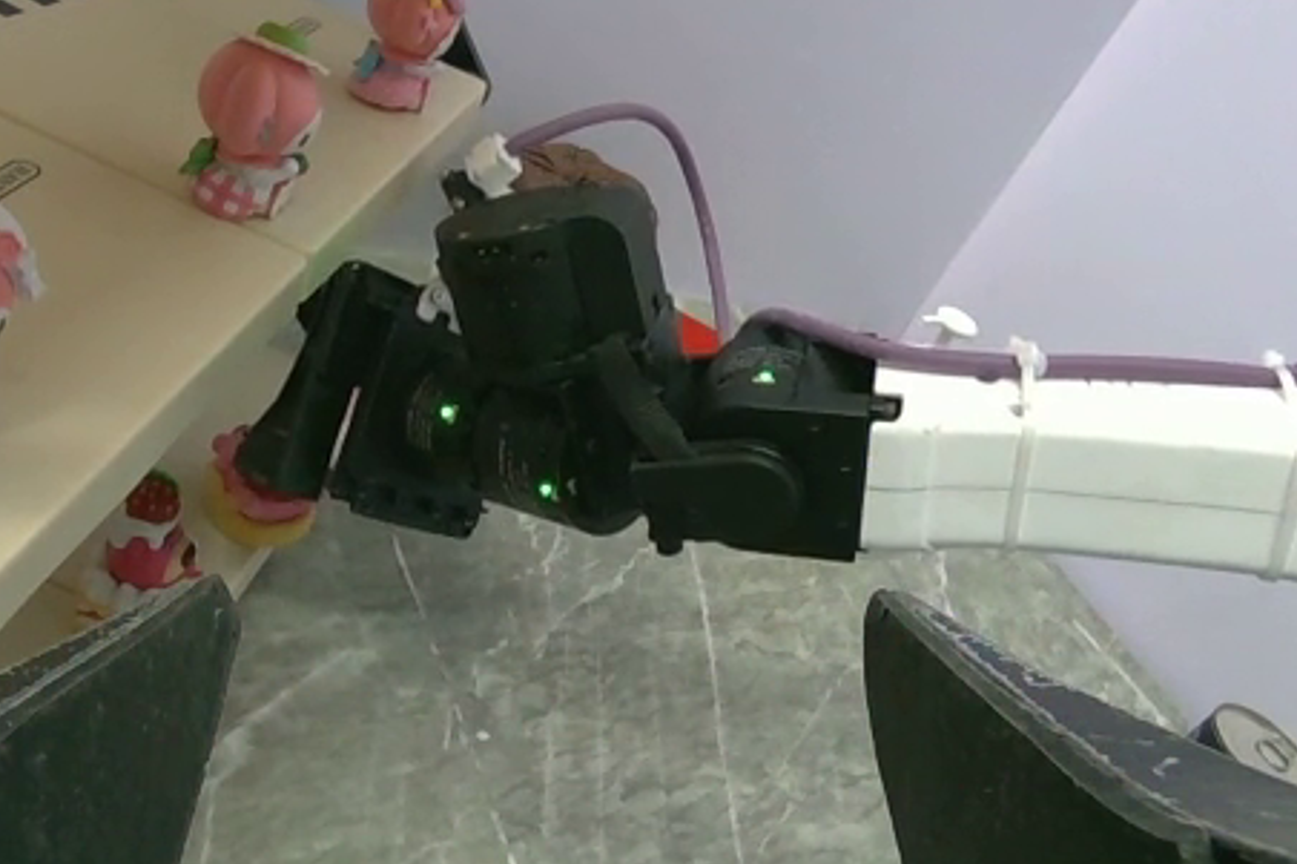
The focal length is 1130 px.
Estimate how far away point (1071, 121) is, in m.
1.015
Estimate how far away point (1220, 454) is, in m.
0.338
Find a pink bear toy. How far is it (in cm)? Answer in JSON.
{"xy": [414, 7], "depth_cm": 46.6}
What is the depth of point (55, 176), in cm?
35.7
